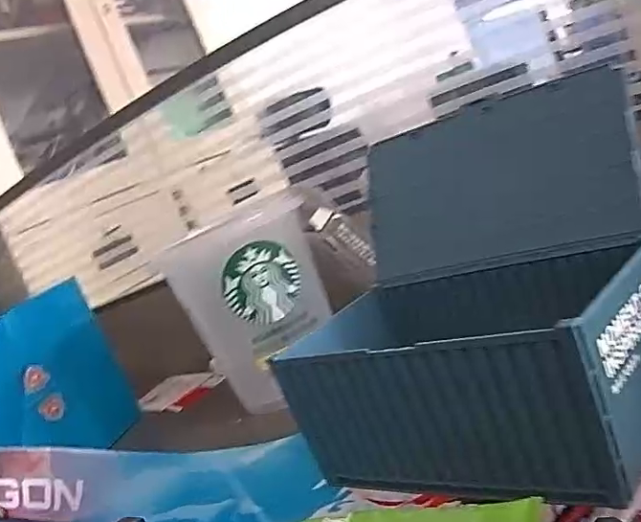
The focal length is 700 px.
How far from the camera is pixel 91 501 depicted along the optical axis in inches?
23.77

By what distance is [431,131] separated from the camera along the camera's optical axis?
0.479 metres

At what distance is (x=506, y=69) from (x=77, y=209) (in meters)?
0.624

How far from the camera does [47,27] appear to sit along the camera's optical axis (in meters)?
1.325

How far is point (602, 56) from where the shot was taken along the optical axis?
60.7cm

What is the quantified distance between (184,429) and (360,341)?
319mm

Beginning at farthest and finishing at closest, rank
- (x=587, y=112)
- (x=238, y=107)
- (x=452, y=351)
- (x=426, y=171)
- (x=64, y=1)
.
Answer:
(x=64, y=1)
(x=238, y=107)
(x=426, y=171)
(x=587, y=112)
(x=452, y=351)

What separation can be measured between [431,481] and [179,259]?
1.103 feet

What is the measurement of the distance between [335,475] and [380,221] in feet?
0.595

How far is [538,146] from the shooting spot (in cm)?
41.2

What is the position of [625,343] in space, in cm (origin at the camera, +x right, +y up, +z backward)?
(14.3, -3.6, -31.3)

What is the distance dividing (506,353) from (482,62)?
16.83 inches

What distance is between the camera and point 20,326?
723mm

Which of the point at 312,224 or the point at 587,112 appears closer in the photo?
the point at 587,112

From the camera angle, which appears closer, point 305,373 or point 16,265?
point 305,373

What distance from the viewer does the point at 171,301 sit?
0.930 metres

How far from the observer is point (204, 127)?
0.835 m

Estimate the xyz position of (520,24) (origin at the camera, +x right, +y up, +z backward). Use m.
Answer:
(0.184, 0.227, -0.633)

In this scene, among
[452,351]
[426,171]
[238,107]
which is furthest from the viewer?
[238,107]

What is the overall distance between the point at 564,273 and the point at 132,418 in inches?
23.88

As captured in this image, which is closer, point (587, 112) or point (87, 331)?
point (587, 112)

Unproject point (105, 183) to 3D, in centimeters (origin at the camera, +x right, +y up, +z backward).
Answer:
(-29.0, 10.9, -93.9)

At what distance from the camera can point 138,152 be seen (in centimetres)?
89.2
